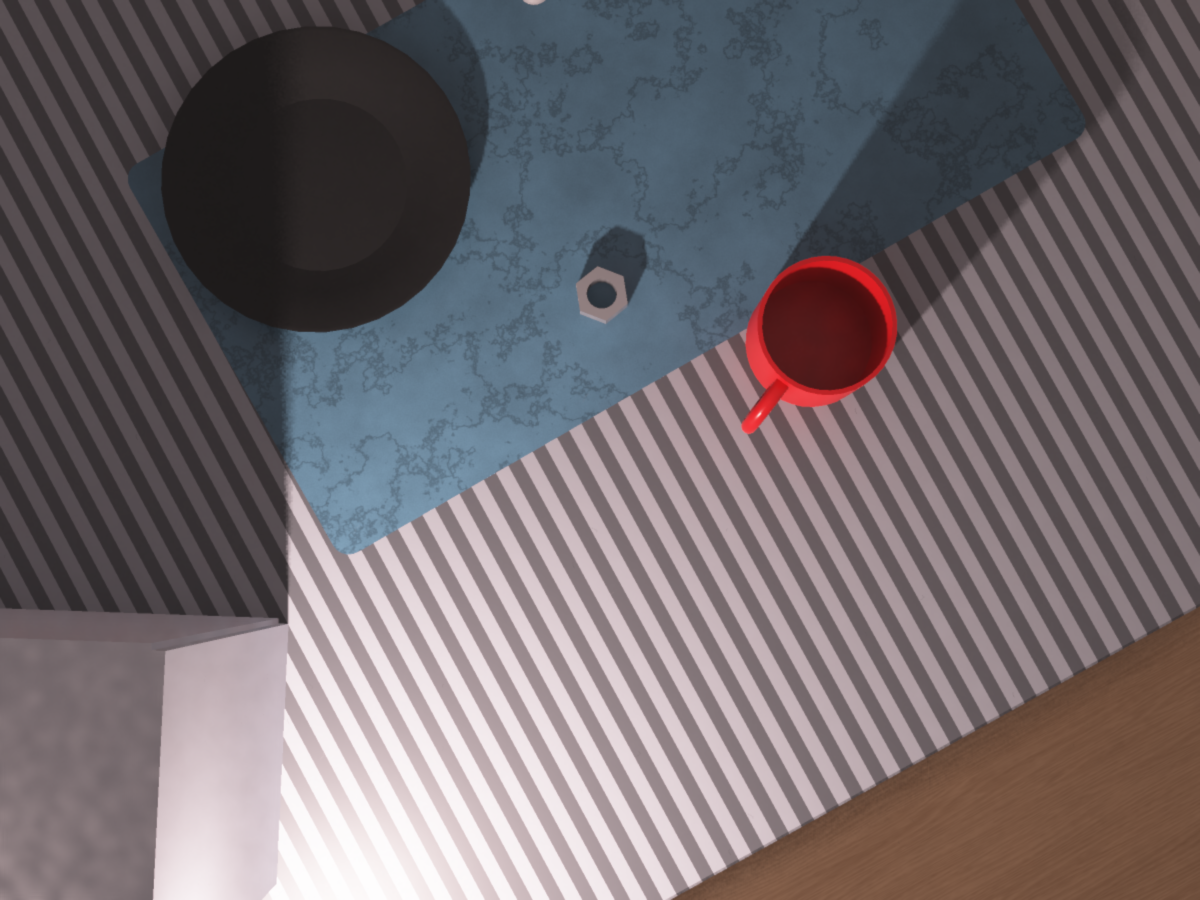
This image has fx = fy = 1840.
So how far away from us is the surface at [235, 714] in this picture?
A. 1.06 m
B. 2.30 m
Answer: A
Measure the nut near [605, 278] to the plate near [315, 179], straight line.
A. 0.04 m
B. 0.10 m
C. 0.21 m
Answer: C
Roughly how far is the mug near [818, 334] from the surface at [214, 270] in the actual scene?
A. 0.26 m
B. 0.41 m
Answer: B
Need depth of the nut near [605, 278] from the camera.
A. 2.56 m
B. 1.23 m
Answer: B
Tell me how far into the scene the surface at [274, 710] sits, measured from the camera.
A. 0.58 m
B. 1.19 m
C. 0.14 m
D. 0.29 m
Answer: B
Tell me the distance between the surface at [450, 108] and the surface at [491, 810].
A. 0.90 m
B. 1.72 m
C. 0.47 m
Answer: C
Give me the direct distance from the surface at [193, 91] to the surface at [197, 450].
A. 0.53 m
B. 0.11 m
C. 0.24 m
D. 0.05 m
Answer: C
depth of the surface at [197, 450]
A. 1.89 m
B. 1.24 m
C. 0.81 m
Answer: B
